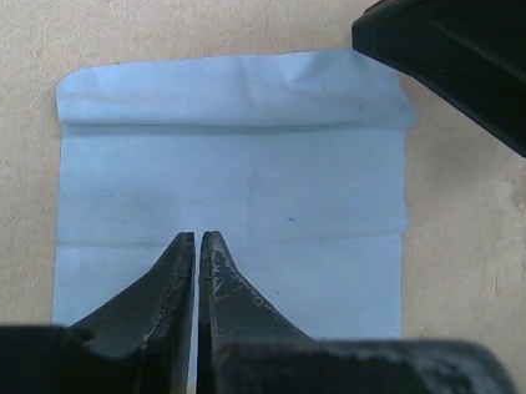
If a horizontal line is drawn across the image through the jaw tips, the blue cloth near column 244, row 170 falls above it.
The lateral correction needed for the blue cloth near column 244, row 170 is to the right.
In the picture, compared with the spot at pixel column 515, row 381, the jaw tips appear higher.
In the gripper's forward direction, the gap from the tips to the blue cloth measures 3.8cm.
